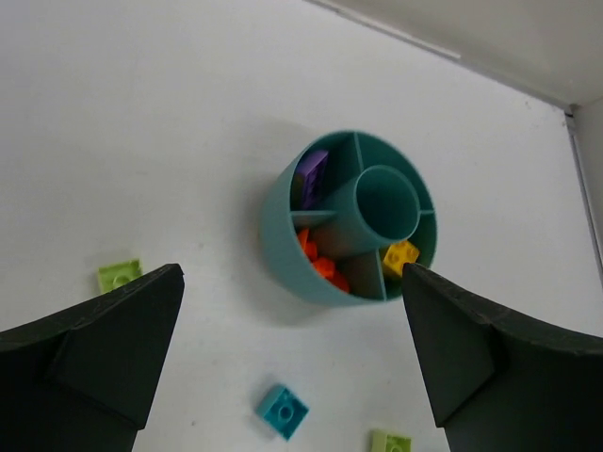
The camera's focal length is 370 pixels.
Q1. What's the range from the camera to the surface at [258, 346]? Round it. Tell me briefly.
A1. Somewhere near 33 cm.

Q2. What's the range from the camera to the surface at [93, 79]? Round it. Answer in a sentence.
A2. I'd say 33 cm.

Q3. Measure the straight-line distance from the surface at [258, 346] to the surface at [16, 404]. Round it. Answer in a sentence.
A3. That's roughly 28 cm.

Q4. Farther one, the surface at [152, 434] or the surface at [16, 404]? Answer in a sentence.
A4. That's the surface at [152, 434].

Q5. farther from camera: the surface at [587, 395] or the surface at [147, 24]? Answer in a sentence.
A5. I think the surface at [147, 24].

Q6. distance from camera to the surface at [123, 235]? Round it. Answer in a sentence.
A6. The camera is 31 cm from the surface at [123, 235].

